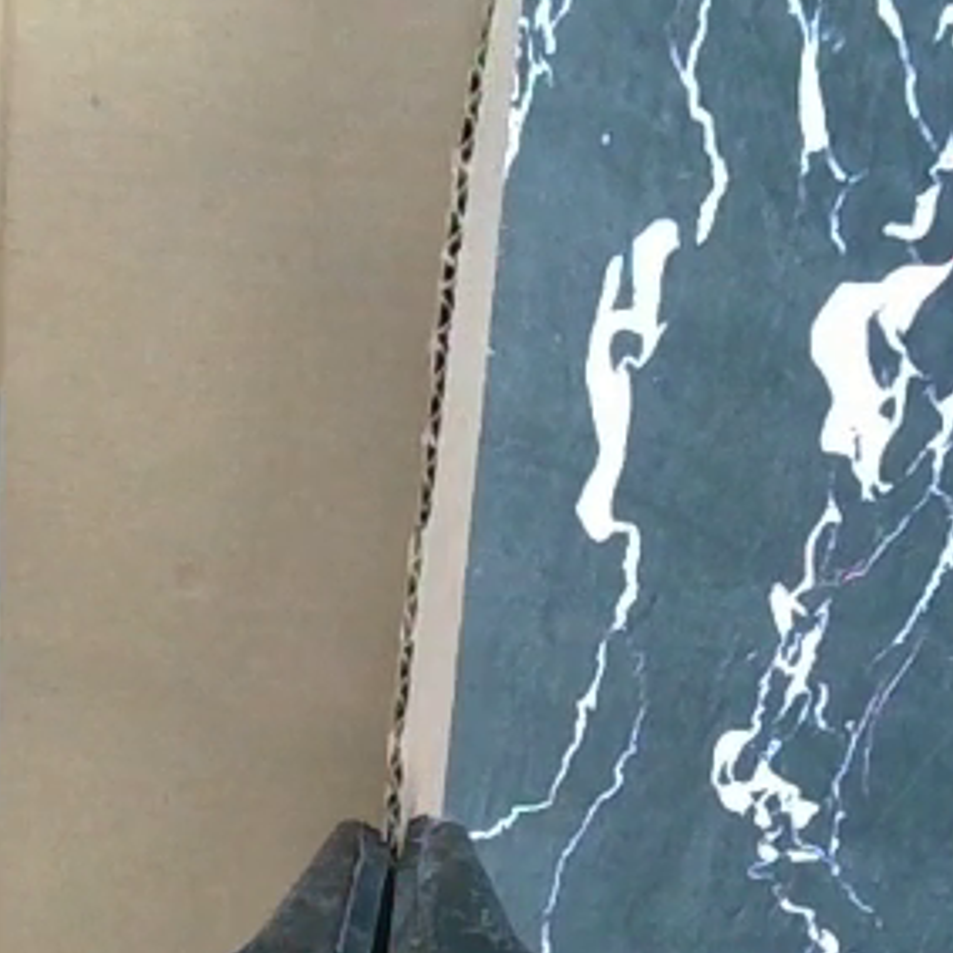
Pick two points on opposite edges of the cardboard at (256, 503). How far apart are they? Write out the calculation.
True size ≈ 5.8 cm
Edge pixels: (2, 497), (413, 508)
Apparent size = √((413 - 2)² + (508 - 497)²) = 411 px
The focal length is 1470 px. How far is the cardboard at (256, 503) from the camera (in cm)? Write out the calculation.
Distance = focal length × true size / apparent size = 1470 × 5.8 / 411 = 20.7 cm
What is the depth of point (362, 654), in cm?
21.8
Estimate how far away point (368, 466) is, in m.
0.21
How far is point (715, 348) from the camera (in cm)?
24.8
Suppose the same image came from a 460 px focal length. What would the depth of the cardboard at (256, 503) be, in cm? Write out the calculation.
Distance = focal length × true size / apparent size = 460 × 5.8 / 411 = 6.5 cm
